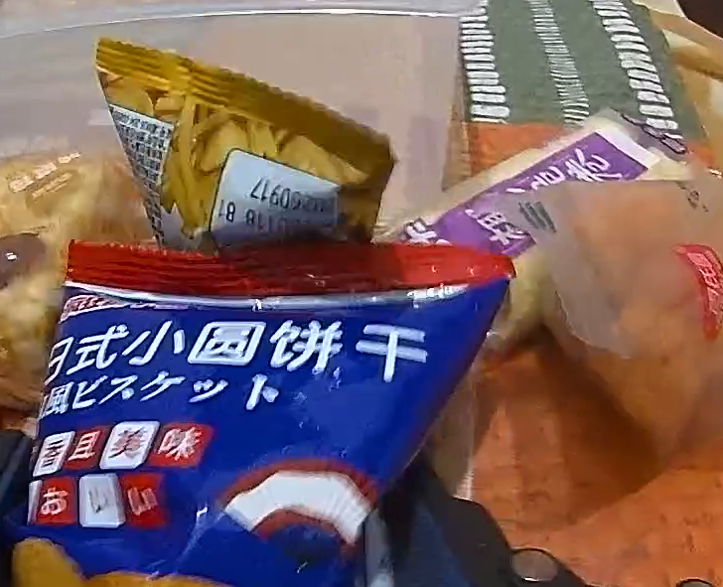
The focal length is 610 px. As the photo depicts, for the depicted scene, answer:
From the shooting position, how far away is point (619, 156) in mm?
172

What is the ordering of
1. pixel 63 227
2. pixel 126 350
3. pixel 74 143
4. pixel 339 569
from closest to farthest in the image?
1. pixel 339 569
2. pixel 126 350
3. pixel 63 227
4. pixel 74 143

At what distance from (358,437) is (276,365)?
1.6 centimetres

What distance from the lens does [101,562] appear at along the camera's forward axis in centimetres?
6.7

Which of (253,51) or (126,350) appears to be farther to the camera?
(253,51)

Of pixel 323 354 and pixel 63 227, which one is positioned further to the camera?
pixel 63 227

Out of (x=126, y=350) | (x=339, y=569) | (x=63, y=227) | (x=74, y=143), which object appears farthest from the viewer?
(x=74, y=143)

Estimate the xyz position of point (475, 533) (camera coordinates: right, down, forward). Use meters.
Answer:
(0.018, 0.034, 0.083)

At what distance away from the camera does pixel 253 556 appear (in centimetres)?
6.7

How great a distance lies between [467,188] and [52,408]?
0.384 ft

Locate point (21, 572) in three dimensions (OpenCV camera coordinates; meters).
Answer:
(-0.045, 0.040, 0.070)

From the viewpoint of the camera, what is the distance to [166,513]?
0.232 feet

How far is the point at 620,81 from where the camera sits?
228 mm

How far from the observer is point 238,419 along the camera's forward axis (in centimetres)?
8.0

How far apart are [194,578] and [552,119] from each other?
0.666ft

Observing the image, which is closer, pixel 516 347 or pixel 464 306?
pixel 464 306

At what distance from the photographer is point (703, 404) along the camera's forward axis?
0.349 ft

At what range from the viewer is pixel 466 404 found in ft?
0.45

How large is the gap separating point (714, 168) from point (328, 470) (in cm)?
19.9

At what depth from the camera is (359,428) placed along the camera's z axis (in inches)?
3.17

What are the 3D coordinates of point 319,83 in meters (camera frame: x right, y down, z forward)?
(-0.009, -0.051, 0.144)

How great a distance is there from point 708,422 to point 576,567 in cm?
3.9

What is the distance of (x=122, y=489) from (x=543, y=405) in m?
0.10
